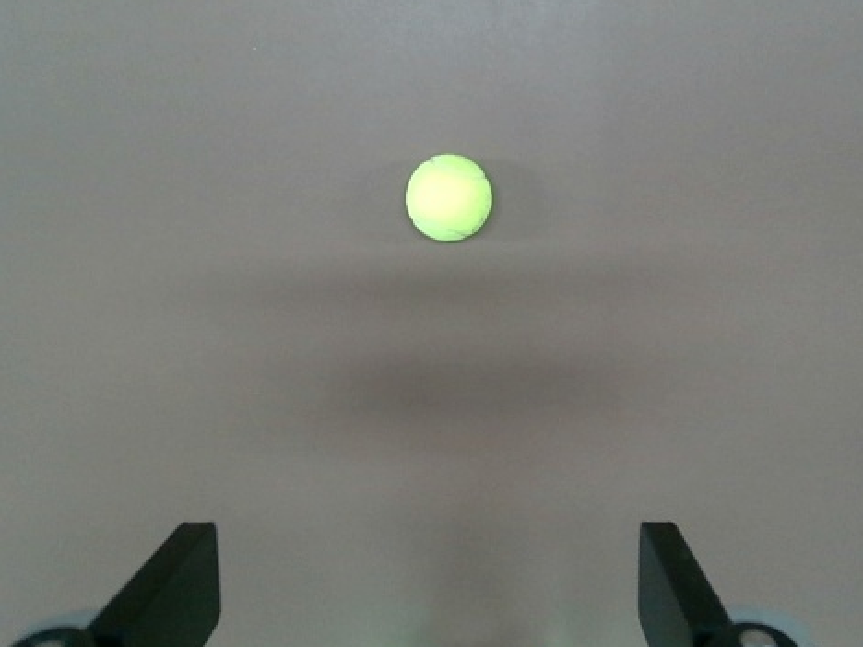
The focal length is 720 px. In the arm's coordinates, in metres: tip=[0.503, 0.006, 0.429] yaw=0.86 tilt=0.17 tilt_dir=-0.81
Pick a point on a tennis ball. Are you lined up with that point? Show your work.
Tennis ball: pixel (447, 201)
Where the gripper would land: (469, 217)
Gap right in the image ≈ -0.017 m
Gap up in the image ≈ 0.013 m
Image right, in the arm's axes = (cos(yaw), sin(yaw)) = (cos(0.86), sin(0.86)) = (0.652, 0.758)
Image up, in the arm's axes = (-sin(yaw), cos(yaw)) = (-0.758, 0.652)
Move = gap right × image right + gap up × image up = -0.017 × (0.652, 0.758) + 0.013 × (-0.758, 0.652) = (-0.021, -0.004) m
Target = tip + move = (0.503, 0.006) + (-0.021, -0.004) = (0.482, 0.002) m
Length of the move = √((-0.021)² + (-0.004)²) = 0.021 m
Lined up (within 0.02 m)? 0.021 ≥ 0.02, so no
